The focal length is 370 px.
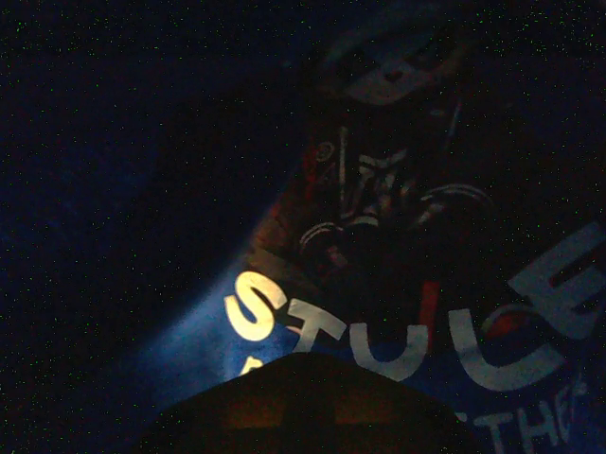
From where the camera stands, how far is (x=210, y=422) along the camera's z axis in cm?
6.2

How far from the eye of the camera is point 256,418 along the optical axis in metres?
0.070

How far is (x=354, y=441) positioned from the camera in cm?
5.8

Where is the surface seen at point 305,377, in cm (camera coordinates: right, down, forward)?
(0.0, 3.0, 7.6)

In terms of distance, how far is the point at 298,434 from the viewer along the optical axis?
59 millimetres

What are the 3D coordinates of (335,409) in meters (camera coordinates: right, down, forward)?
(0.006, 0.033, 0.068)

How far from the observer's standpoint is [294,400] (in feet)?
0.224

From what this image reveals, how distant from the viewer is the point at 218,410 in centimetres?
6.6

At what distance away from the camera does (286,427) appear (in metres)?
0.061

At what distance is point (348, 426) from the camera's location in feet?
0.206

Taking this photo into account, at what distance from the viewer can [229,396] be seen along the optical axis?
0.070 meters

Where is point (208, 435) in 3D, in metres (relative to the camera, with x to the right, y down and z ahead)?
(-0.015, 0.032, 0.058)
